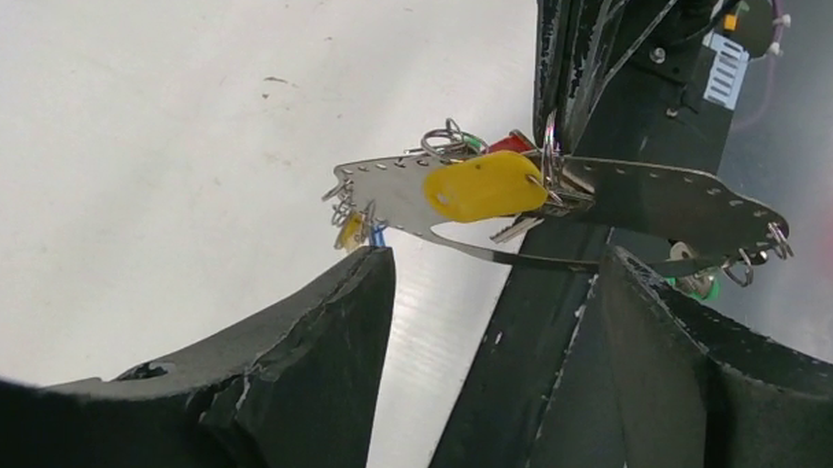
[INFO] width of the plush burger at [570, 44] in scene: No plush burger in this image
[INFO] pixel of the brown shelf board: Brown shelf board not visible
